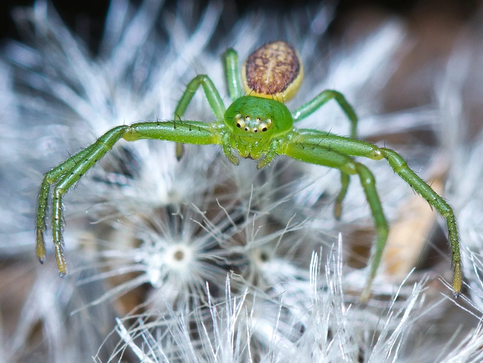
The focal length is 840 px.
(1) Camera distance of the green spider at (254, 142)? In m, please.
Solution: About 0.027 m
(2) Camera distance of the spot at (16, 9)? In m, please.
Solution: About 0.035 m
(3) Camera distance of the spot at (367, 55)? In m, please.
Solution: About 0.036 m
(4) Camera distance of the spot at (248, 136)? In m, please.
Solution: About 0.027 m
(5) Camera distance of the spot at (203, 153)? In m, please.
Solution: About 0.029 m
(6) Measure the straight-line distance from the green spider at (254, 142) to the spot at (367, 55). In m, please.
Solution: About 0.011 m
